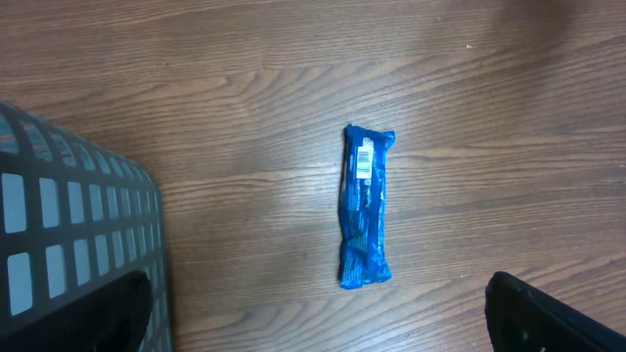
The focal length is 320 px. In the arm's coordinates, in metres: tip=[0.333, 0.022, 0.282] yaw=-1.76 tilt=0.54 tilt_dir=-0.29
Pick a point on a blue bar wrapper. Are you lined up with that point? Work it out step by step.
Blue bar wrapper: at (364, 269)
Where the gripper would land: (298, 224)
Gap right in the picture ≈ 0.077 m
Gap up in the picture ≈ -0.050 m
Picture right, in the arm's axes = (cos(yaw), sin(yaw)) = (cos(-1.76), sin(-1.76)) = (-0.188, -0.982)
Picture up, in the arm's axes = (-sin(yaw), cos(yaw)) = (0.982, -0.188)
Move = gap right × picture right + gap up × picture up = 0.077 × (-0.188, -0.982) + (-0.050) × (0.982, -0.188) = (-0.064, -0.066) m
Goal = tip + move = (0.333, 0.022) + (-0.064, -0.066) = (0.269, -0.044) m
Distance to move = √((-0.064)² + (-0.066)²) = 0.092 m
Lined up (within 0.02 m)? 0.092 ≥ 0.02, so no
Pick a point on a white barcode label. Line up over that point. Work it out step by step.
White barcode label: at (364, 151)
Where the gripper would land: (298, 224)
Gap right in the picture ≈ 0.074 m
Gap up in the picture ≈ 0.086 m
Picture right, in the arm's axes = (cos(yaw), sin(yaw)) = (cos(-1.76), sin(-1.76)) = (-0.188, -0.982)
Picture up, in the arm's axes = (-sin(yaw), cos(yaw)) = (0.982, -0.188)
Move = gap right × picture right + gap up × picture up = 0.074 × (-0.188, -0.982) + 0.086 × (0.982, -0.188) = (0.071, -0.089) m
Goal = tip + move = (0.333, 0.022) + (0.071, -0.089) = (0.404, -0.067) m
Distance to move = √(0.071² + (-0.089)²) = 0.114 m
Already lined up (within 0.02 m)? 0.114 ≥ 0.02, so no
